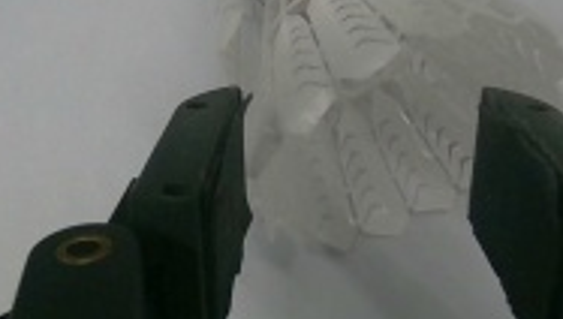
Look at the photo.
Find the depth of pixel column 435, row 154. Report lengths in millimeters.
Approximately 151 millimeters.
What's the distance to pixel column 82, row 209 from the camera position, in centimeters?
Approximately 15.9 centimeters.
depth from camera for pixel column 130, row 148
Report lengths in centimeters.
Approximately 16.2 centimeters.
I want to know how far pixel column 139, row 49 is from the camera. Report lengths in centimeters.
Approximately 17.2 centimeters.
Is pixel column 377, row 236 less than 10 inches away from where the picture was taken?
Yes.
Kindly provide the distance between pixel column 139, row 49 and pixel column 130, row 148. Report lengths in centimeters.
Approximately 2.8 centimeters.
